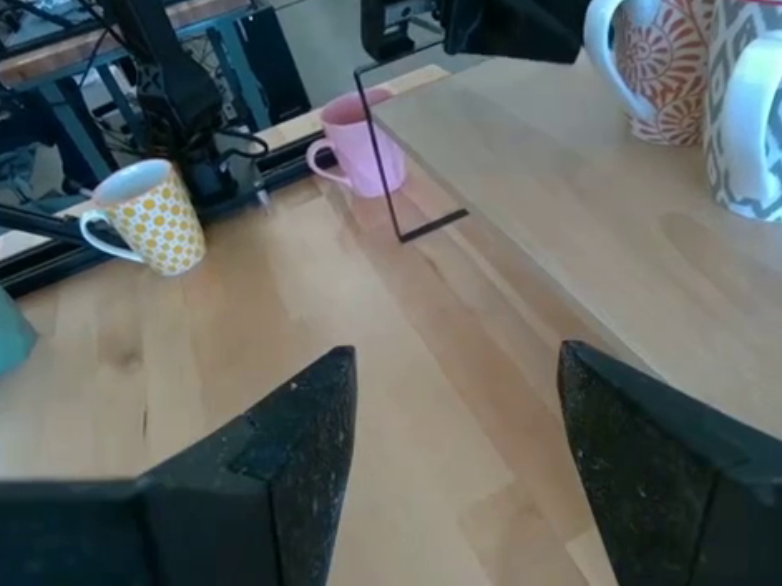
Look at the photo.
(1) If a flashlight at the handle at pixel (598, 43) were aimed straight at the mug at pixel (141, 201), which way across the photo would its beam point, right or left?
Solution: Left.
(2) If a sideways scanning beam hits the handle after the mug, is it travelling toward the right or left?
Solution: Right.
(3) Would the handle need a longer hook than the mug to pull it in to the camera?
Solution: No.
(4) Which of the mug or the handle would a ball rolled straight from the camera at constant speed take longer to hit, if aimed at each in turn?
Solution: The mug.
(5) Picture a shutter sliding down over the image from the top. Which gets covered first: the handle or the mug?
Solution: The handle.
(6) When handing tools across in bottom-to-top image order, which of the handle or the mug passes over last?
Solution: The handle.
